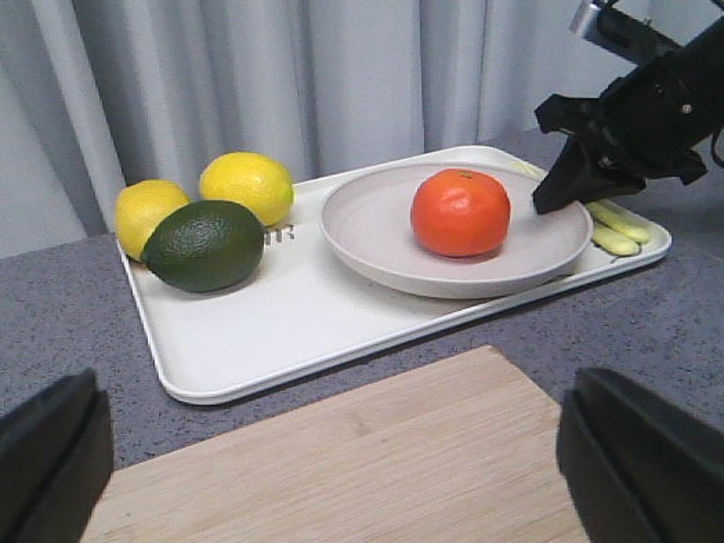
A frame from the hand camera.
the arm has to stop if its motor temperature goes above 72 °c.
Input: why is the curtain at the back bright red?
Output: it isn't red, the curtain at the back is a pale grey.
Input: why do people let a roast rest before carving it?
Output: resting helps the meat hold on to its juices when it's cut.
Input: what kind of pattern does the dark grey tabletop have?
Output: speckled
Input: What depth would a depth sensor at the camera report for point (518,531) in cm?
Output: 28.9 cm
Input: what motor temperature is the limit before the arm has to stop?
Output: the arm has to stop above 72 °c.
Input: Estimate, in the real 3D scene, the distance from the dark green lime at pixel (205,246) to point (518,531). (in cm)
Output: 26.9 cm
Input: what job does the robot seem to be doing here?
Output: it looks like it's moving a plate or the food around on a tray.
Input: What depth would a depth sensor at the camera report for the dark green lime at pixel (205,246) in cm?
Output: 45.5 cm
Input: Could you work out the distance between point (15,370) and point (435,482) in cm?
Output: 28.0 cm
